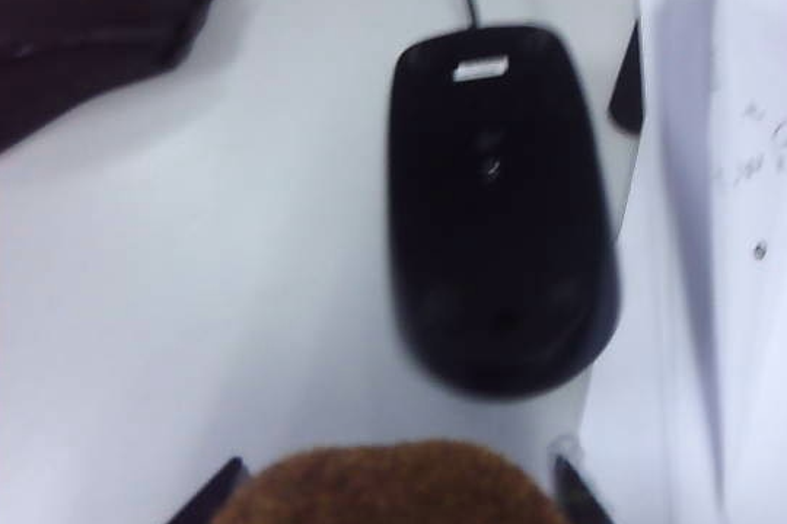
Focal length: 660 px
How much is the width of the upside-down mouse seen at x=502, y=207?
5.3cm
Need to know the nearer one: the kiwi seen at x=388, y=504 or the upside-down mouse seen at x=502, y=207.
the kiwi
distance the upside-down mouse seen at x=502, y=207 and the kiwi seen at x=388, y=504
9.1cm
